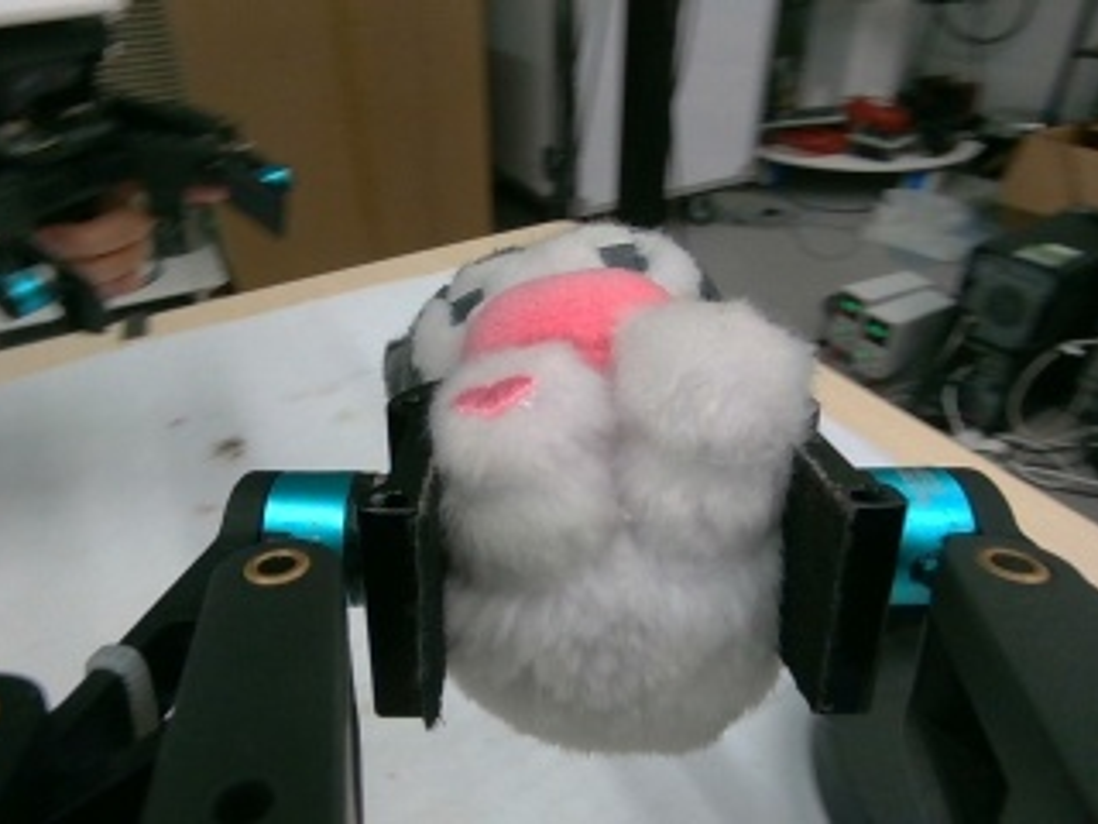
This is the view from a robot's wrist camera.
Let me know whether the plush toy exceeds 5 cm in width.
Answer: no
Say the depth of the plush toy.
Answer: 8.1 cm
